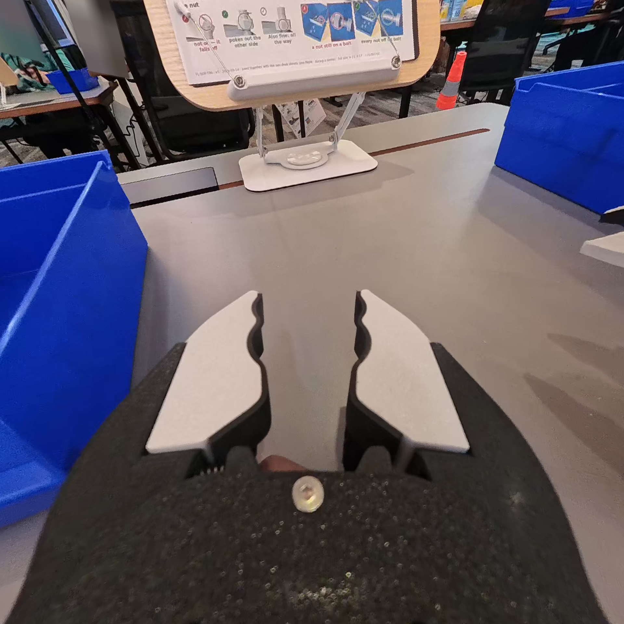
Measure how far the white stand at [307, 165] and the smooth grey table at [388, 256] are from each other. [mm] 265 millimetres
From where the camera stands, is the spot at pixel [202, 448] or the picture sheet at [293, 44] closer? the spot at pixel [202, 448]
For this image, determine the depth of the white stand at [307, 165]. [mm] 445 millimetres
